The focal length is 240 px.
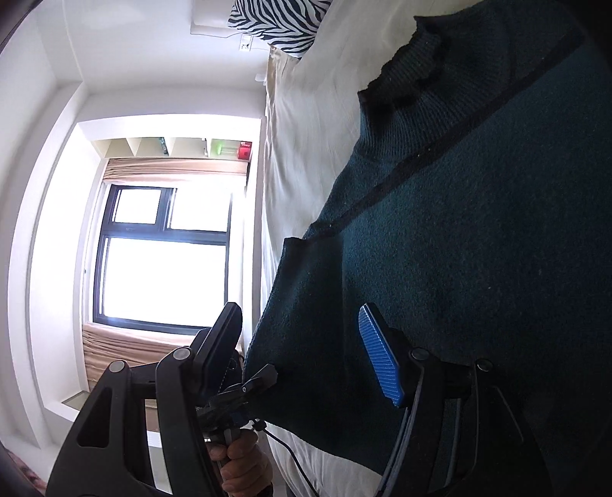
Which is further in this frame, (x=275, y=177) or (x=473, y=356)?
(x=275, y=177)

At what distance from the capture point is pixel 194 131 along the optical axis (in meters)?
1.694

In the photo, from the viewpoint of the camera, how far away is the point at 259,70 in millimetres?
1501

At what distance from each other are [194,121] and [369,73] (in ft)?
6.245

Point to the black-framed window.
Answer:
(163, 260)

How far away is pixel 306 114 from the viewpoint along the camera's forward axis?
379 millimetres

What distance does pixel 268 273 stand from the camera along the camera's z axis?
0.578m

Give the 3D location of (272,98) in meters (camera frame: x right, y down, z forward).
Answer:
(-0.130, -0.599, 0.805)

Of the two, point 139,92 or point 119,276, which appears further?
point 119,276

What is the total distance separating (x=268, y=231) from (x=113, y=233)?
100.44 inches

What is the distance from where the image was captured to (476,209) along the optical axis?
98mm

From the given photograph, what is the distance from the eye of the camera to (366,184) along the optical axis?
0.176 m

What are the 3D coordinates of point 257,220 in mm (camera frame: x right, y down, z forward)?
(-310, -180, 1473)

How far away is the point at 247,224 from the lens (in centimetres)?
180.9

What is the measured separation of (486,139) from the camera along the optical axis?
0.088 m

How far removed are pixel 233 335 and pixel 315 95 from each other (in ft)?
1.278

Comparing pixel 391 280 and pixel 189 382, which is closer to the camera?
pixel 189 382

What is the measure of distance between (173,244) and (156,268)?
0.321 m
